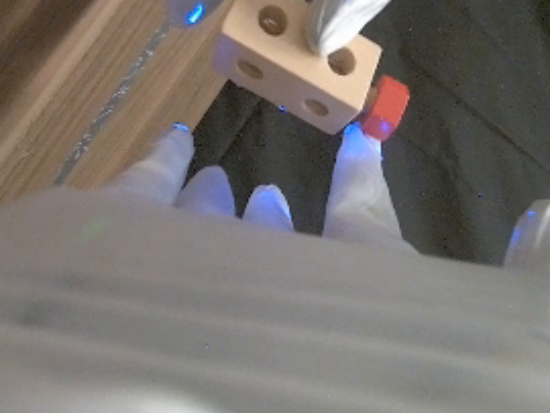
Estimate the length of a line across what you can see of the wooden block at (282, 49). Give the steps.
Physical size: about 6.5 cm
Edges: (226, 15), (365, 100)
Apparent size = sqrt((365 - 226)^2 + (100 - 15)^2) = 163 px
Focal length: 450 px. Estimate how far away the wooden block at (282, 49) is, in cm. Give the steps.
Distance = focal length * physical size / apparent size = 450 * 6.5 / 163 = 17.9 cm
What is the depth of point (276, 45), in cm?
18.6
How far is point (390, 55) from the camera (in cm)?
66.2
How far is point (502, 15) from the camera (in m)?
0.691
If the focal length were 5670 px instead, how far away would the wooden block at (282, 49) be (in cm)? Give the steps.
Distance = focal length * physical size / apparent size = 5670 * 6.5 / 163 = 226.1 cm
